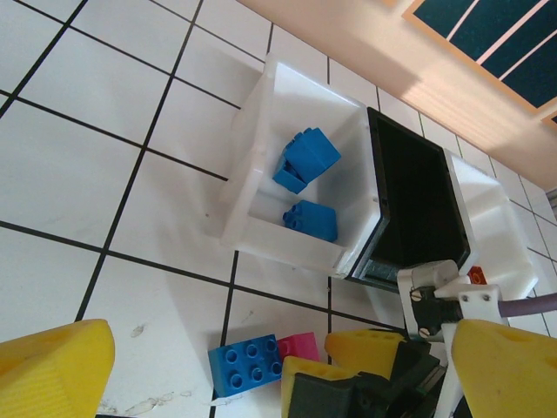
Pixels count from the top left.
Is the blue lego at (248,365) broader than 70 mm?
(1) Yes (2) No
(2)
Is the blue brick at (310,152) too wide to go between the gripper's fingers at their full opening of 100 mm?
(1) No (2) Yes
(1)
Up or down: where is the blue brick at (310,152) in the image relative to the blue lego at (248,365)?
(1) down (2) up
(2)
Which way does the pink lego at (300,346) have to go in the picture to reach the white bin at (287,104)? Up or down?
(1) up (2) down
(1)
